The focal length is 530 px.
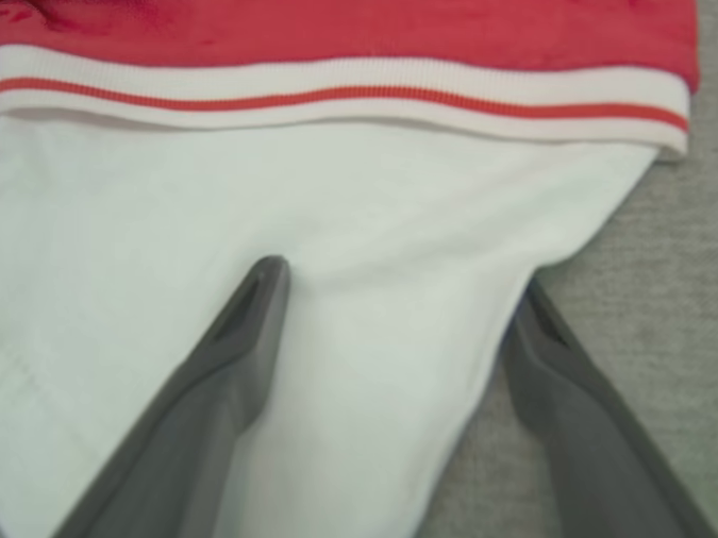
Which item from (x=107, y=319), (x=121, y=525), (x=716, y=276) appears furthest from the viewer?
(x=107, y=319)

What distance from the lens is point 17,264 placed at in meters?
0.113

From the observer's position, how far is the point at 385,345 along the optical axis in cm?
9.3

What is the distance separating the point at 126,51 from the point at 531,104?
0.323 feet

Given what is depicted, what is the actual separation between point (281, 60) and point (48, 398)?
0.087 metres

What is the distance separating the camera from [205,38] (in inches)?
5.14

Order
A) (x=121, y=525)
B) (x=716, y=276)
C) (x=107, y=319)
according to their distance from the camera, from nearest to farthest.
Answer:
1. (x=121, y=525)
2. (x=716, y=276)
3. (x=107, y=319)

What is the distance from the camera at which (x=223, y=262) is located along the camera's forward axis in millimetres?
107

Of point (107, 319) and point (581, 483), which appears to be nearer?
point (581, 483)

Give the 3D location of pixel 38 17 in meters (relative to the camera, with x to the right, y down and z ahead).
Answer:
(-0.081, -0.064, 0.133)

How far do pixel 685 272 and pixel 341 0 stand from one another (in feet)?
0.335

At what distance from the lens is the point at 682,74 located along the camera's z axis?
0.099 m

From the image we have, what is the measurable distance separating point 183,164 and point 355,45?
49 mm

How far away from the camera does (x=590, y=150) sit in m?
0.098

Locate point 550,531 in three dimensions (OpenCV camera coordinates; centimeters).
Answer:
(2.7, 3.7, 7.3)

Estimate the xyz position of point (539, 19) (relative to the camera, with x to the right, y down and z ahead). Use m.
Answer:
(0.042, -0.057, 0.114)

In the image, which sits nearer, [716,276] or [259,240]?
[716,276]

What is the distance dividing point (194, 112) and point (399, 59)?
49mm

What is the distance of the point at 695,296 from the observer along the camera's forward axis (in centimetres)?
8.3

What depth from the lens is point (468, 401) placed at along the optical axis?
0.085 m

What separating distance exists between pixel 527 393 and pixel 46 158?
0.377ft

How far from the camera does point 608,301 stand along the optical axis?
8.6 cm
